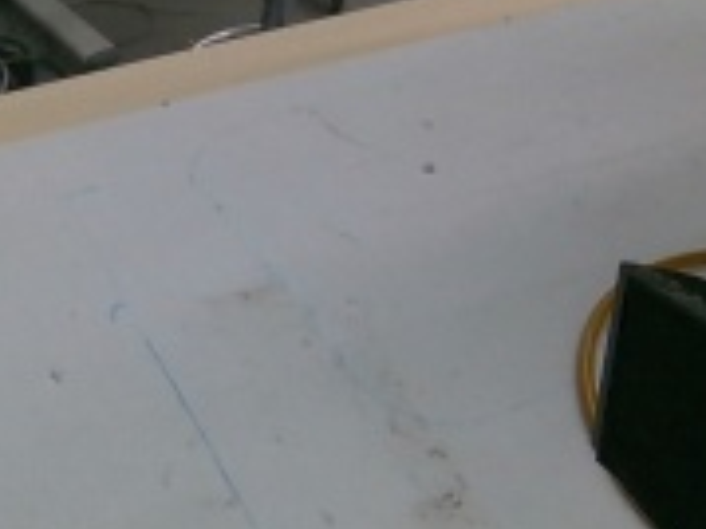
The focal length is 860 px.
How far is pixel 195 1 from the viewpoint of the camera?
6.163 ft

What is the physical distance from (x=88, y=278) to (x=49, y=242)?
0.086 feet

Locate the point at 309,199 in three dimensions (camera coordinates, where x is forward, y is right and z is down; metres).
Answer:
(0.351, -0.019, -0.026)

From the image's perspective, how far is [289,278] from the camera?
316 millimetres

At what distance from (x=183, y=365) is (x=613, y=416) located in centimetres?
19.4

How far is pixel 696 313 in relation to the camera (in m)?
0.093

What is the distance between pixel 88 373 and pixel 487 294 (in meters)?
0.144

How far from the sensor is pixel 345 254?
328 mm

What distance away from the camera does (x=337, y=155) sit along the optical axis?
1.224 ft

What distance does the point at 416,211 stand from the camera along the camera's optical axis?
0.352 metres

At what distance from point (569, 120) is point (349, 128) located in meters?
0.100

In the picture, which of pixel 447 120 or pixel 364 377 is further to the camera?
pixel 447 120

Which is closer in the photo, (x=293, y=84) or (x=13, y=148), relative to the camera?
(x=13, y=148)

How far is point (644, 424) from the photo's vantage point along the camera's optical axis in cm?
10.0

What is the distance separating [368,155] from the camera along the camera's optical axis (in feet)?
1.231

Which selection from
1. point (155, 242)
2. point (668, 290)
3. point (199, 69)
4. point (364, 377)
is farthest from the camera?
point (199, 69)

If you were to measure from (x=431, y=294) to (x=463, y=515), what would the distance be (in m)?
0.089

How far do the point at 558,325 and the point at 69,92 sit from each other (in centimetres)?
25.7

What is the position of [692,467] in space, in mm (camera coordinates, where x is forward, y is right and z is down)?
(93, 33, 20)

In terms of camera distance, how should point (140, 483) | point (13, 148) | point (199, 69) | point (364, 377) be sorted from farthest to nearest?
point (199, 69)
point (13, 148)
point (364, 377)
point (140, 483)

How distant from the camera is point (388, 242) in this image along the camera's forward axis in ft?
1.101

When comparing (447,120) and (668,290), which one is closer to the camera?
(668,290)

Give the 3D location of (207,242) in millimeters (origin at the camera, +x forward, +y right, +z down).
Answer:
(325, -57, -8)
